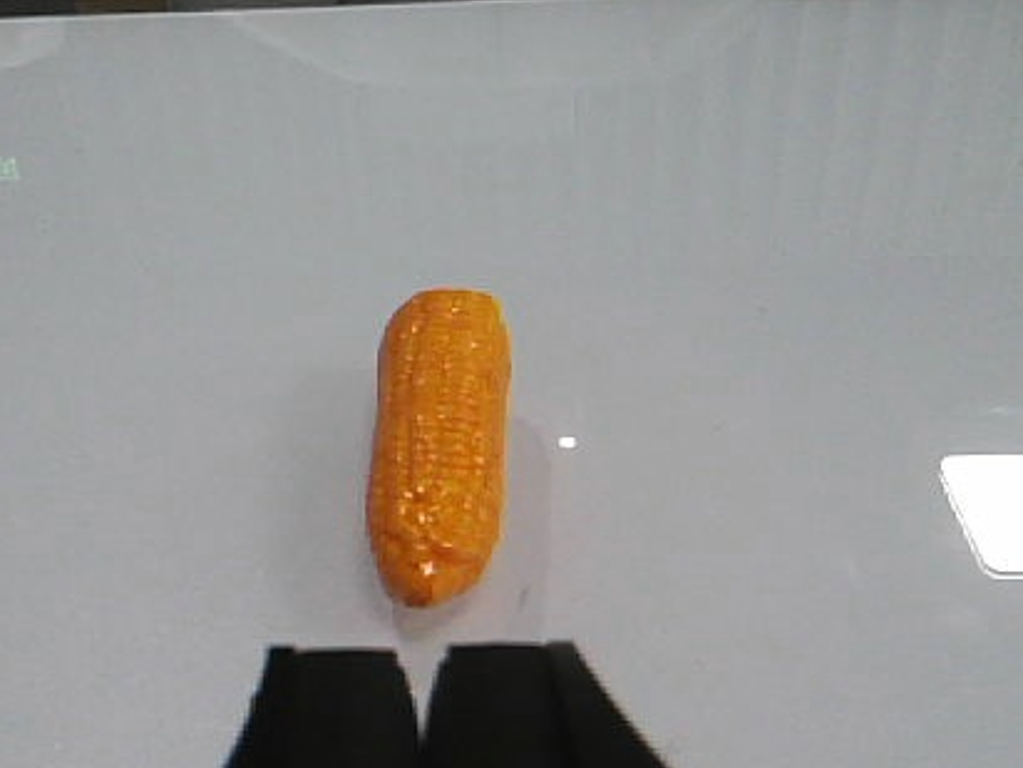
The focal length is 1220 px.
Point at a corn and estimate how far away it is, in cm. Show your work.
Pixel: (438, 478)
Edge pixels: (375, 444), (502, 451)
Apparent span = sqrt((502 - 375)^2 + (451 - 444)^2) = 127 px
True span ≈ 3.7 cm
Distance from the camera = focal length * true span / apparent span = 1220 * 3.7 / 127 = 35.5 cm
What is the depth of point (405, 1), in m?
1.004
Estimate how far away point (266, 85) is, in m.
0.734
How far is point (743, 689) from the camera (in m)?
0.319
